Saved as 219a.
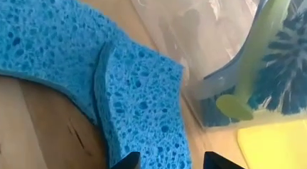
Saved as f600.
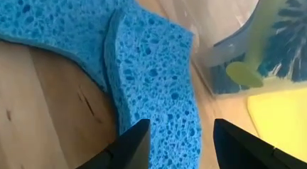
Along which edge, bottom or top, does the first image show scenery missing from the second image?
Top.
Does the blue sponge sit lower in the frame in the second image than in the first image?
No.
